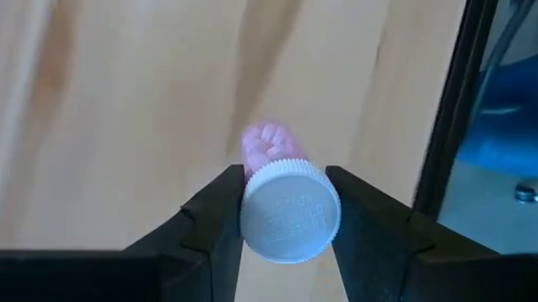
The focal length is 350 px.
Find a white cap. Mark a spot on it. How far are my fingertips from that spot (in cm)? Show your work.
Where the fingertips would meet: at (291, 183), depth ~ 11.0 cm
White cap: at (291, 201), depth ~ 8.8 cm
Ahead = object depth - fingertip depth = 8.8 - 11.0 = -2.2 cm
Right of the fingertips ~ -0.2 cm
Down from the fingertips ~ 0.1 cm
Distance = sqrt(ahead**2 + right**2 + down**2) = sqrt((-2.2)**2 + (-0.2)**2 + 0.1**2) = 2.2 cm
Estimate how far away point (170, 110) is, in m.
0.190
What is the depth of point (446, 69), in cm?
22.5
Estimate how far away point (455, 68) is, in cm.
22.4
